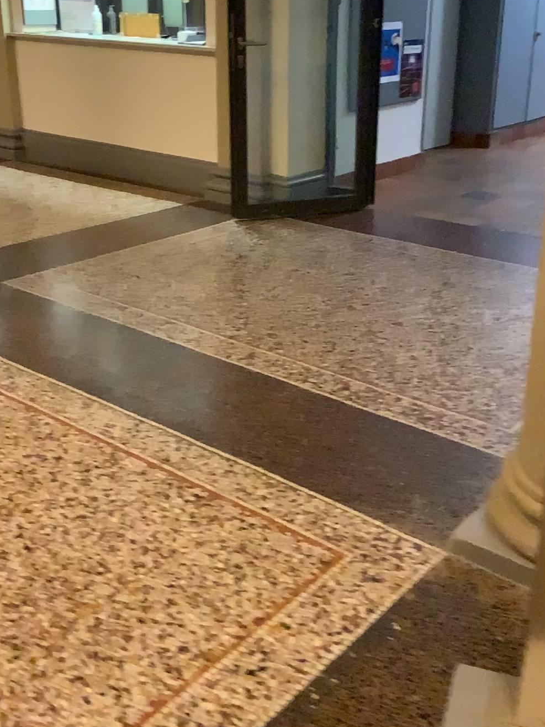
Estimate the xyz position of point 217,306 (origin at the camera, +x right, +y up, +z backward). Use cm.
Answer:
(-25, 25, -392)

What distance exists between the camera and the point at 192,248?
15.6 feet

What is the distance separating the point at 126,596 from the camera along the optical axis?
6.95 ft

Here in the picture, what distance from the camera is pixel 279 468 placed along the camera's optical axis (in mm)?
2659

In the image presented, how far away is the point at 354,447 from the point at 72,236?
273 cm

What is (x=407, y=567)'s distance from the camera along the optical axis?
222 cm

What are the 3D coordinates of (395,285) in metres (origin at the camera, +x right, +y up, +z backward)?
(0.59, 0.37, -4.20)

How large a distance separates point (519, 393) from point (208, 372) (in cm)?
112

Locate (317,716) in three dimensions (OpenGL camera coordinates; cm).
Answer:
(9, -69, -179)

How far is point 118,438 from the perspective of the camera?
2817 millimetres

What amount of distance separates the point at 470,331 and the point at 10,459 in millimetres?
1913

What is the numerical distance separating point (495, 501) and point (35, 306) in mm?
2403

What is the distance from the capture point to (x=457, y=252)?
4.75m

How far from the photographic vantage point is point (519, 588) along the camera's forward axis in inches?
83.9

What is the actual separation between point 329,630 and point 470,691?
1.13 ft

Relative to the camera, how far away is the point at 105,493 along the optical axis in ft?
8.31

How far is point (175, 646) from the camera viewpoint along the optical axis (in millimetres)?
1970

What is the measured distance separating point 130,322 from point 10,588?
5.71 feet
